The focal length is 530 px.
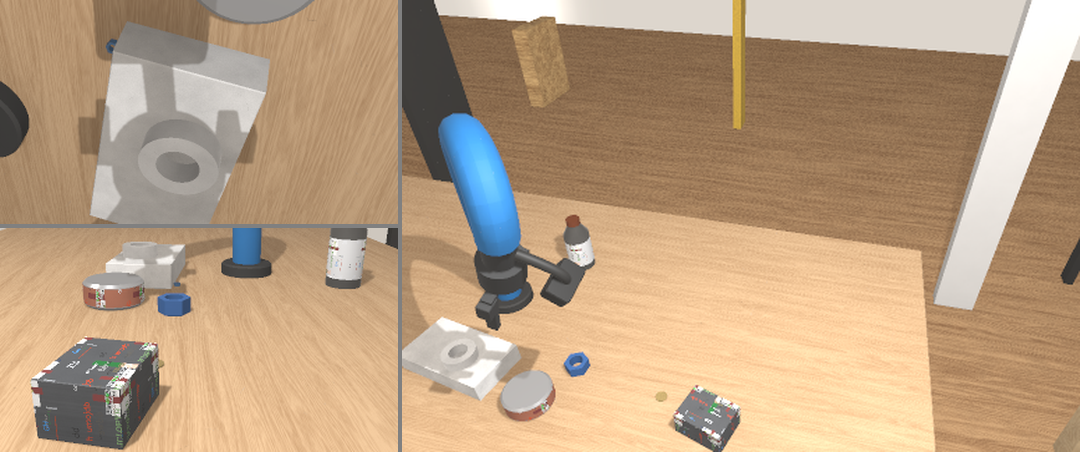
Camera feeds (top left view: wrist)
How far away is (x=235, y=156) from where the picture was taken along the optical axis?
386 millimetres

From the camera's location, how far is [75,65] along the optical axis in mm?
403

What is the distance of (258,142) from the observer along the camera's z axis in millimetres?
427

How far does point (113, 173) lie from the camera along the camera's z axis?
0.42 m

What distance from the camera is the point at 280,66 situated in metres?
0.38

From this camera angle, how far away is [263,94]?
0.34 metres
